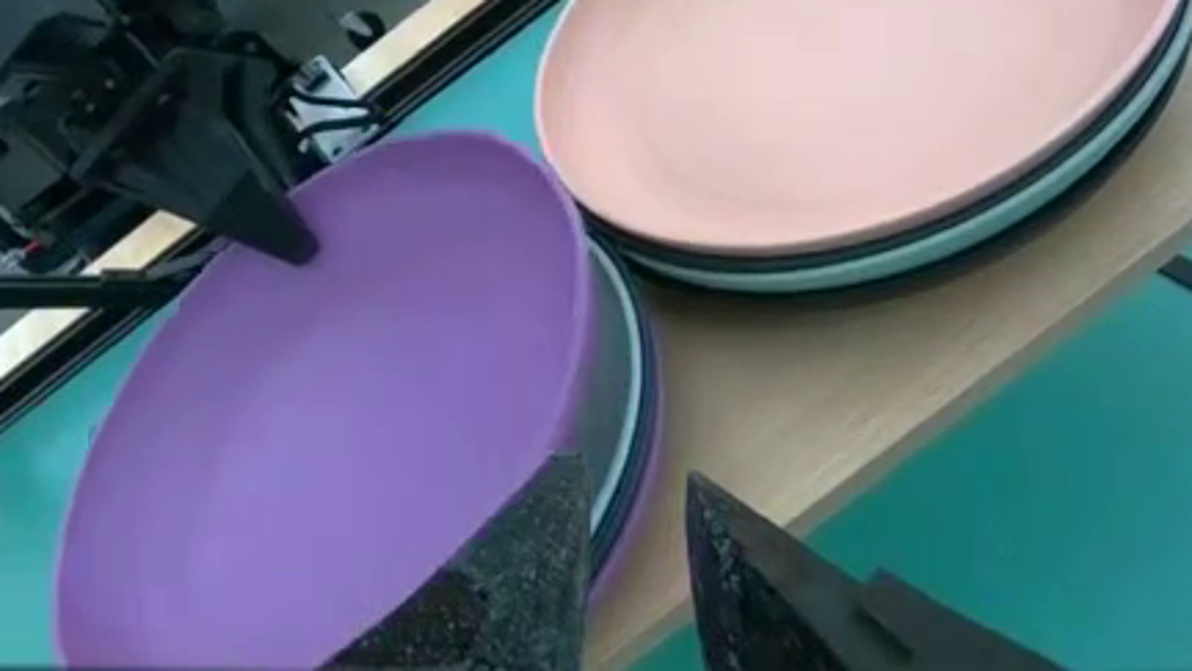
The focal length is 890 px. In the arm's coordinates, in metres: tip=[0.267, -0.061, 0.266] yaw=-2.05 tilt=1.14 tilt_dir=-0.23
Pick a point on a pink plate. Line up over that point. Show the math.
Pink plate: pixel (865, 37)
Spot straight below the gripper: below the image
Offset right in the image ≈ 0.056 m
Offset up in the image ≈ 0.197 m
Image right, in the arm's axes = (cos(yaw), sin(yaw)) = (cos(-2.05), sin(-2.05)) = (-0.461, -0.887)
Image up, in the arm's axes = (-sin(yaw), cos(yaw)) = (0.887, -0.461)
Move = offset right * image right + offset up * image up = 0.056 * (-0.461, -0.887) + 0.197 * (0.887, -0.461) = (0.149, -0.140) m
Target = tip + move = (0.267, -0.061) + (0.149, -0.140) = (0.416, -0.201) m
Length of the move = sqrt(0.149^2 + (-0.140)^2) = 0.204 m
Lined up to begin with (within 0.02 m)? 0.204 >= 0.02, so no
